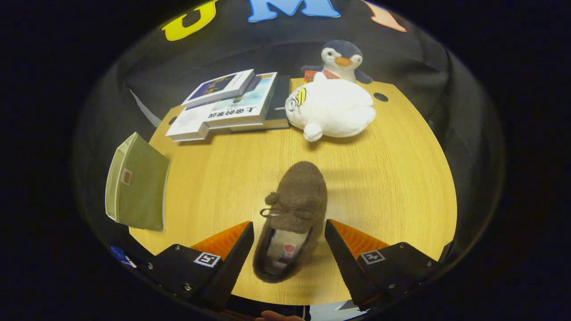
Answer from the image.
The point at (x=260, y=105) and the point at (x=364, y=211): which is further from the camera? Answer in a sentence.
Of the point at (x=260, y=105) and the point at (x=364, y=211), the more remote from the camera is the point at (x=260, y=105).
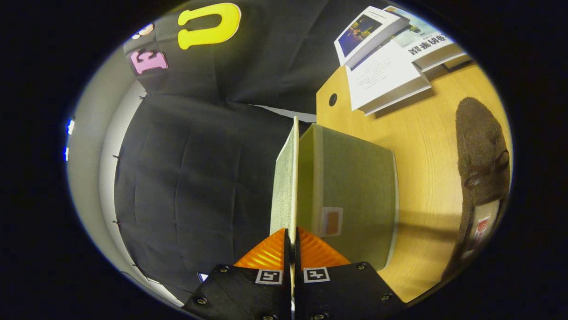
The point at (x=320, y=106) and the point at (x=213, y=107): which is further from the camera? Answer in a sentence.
Of the point at (x=320, y=106) and the point at (x=213, y=107), the more remote from the camera is the point at (x=213, y=107).
